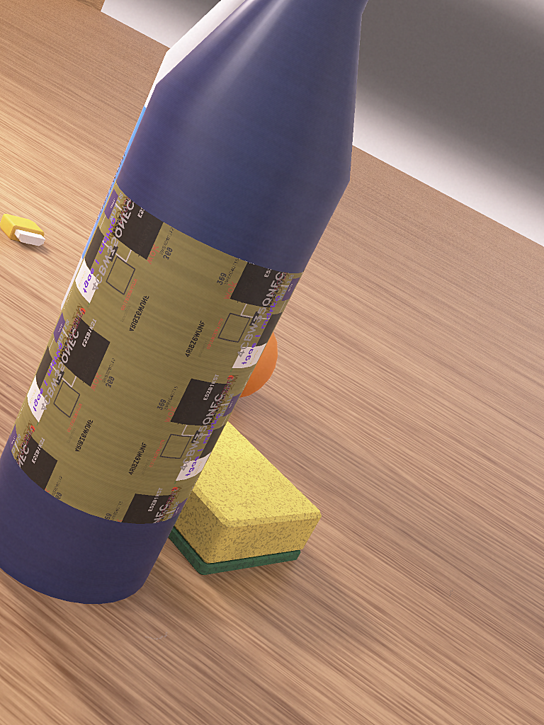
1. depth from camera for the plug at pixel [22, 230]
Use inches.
26.3 inches.
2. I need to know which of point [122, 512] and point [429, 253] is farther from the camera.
Point [429, 253].
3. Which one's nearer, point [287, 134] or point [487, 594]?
Point [287, 134].
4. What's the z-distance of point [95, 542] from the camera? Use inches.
12.4 inches.
